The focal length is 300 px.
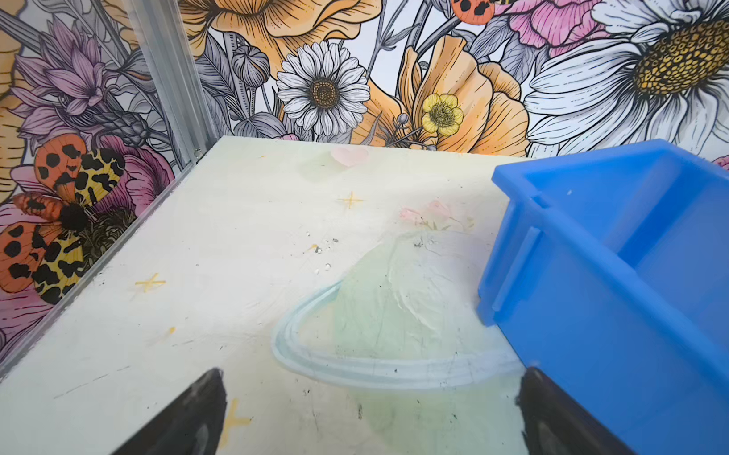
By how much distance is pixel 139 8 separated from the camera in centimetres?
34.6

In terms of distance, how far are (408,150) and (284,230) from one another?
0.214 m

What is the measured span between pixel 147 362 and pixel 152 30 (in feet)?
1.175

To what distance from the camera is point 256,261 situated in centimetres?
27.9

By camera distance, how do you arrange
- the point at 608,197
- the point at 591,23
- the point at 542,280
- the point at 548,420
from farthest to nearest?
1. the point at 591,23
2. the point at 608,197
3. the point at 542,280
4. the point at 548,420

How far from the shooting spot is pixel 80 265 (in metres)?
0.317

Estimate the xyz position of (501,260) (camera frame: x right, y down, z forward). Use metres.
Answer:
(0.090, 0.020, 0.196)

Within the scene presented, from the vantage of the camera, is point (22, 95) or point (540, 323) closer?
point (540, 323)

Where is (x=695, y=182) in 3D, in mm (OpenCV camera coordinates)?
(229, -29, 199)

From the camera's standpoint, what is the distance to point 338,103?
16.88 inches

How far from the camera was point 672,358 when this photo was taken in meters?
0.115

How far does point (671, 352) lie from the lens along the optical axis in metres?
0.113

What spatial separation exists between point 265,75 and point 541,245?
40.1 centimetres

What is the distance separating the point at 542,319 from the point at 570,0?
348 millimetres

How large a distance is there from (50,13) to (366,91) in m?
0.314

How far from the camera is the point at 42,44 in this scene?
0.262 meters

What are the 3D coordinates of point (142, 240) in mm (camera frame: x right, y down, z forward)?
(-210, 12, 294)

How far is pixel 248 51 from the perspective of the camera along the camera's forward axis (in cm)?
39.9

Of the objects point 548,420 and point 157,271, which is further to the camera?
point 157,271

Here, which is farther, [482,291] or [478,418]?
[482,291]

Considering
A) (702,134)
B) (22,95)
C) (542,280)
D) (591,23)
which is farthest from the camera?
(702,134)

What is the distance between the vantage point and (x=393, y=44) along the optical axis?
37.3cm

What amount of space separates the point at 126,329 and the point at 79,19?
28.1 centimetres
